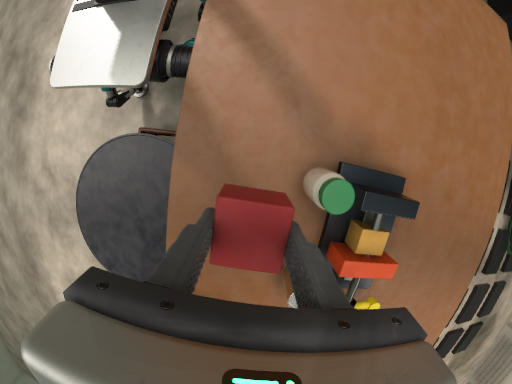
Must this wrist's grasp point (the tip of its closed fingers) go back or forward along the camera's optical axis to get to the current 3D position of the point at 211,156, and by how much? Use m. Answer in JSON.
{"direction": "forward", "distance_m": 0.169}

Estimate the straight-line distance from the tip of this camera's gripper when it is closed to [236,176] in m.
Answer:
0.19

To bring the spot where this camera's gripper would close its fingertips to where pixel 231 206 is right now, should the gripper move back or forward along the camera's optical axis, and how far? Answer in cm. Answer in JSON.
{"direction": "back", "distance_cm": 3.4}

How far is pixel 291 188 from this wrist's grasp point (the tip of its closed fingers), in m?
0.20

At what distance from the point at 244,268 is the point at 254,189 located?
71 millimetres

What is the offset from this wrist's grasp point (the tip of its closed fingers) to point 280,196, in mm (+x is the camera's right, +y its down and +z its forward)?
(26, -27, -4)

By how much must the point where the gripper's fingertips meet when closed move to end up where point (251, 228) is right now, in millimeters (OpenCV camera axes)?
(2, -3, -29)

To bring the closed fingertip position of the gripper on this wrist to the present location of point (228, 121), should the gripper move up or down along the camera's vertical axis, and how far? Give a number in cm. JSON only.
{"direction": "up", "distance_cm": 14.5}

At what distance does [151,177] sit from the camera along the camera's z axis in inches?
24.13

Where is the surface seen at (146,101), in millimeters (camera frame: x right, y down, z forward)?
(-577, -477, 1071)

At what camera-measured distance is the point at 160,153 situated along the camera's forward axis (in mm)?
599

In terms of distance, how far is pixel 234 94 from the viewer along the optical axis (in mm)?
353

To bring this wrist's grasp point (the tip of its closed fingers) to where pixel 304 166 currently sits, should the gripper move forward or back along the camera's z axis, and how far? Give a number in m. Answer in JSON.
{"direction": "forward", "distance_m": 0.176}

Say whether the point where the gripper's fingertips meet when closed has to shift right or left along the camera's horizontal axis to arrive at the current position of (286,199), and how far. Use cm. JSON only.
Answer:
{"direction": "right", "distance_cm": 3.1}

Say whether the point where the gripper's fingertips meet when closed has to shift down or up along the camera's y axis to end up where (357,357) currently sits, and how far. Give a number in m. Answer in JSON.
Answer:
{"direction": "down", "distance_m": 0.017}

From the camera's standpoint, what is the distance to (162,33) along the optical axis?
98.6 cm

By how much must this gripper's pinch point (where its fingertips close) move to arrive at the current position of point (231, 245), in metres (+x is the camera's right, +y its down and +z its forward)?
(-0.014, 0.011, -0.026)

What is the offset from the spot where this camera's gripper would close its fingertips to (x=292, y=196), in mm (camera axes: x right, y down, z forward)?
(67, -23, 187)

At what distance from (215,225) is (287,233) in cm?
5.6

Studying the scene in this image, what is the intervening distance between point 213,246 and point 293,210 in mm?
69
